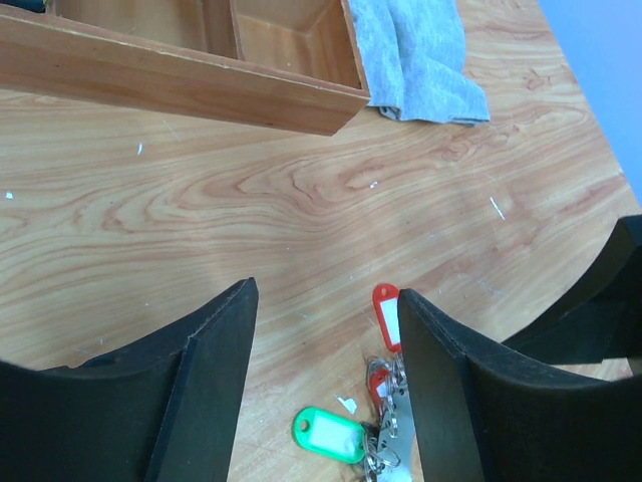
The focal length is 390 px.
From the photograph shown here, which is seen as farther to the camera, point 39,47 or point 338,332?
point 338,332

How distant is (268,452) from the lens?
20.4 centimetres

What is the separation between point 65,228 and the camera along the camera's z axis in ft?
0.606

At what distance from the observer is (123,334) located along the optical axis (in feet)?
0.606

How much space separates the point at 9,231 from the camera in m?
0.173

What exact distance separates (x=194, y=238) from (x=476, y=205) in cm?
26.6

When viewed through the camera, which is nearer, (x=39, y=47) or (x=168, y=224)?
(x=39, y=47)

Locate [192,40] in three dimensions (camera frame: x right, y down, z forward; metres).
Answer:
(-0.087, -0.131, 0.249)

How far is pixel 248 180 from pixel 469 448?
20.5cm

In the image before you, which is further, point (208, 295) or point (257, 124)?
point (257, 124)

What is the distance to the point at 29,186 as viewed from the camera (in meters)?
0.182

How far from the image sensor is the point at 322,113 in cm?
26.2

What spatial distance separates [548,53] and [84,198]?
0.658 meters

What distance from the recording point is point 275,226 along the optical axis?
0.247 meters

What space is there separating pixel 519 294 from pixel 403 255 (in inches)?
5.62

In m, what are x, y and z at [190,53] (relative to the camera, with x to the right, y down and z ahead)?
(-0.068, -0.094, 0.192)

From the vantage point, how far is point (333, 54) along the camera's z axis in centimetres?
28.0

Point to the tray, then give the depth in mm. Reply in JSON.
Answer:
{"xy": [181, 85], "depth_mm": 209}

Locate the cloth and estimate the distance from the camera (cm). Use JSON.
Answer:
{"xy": [416, 50], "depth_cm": 33.7}
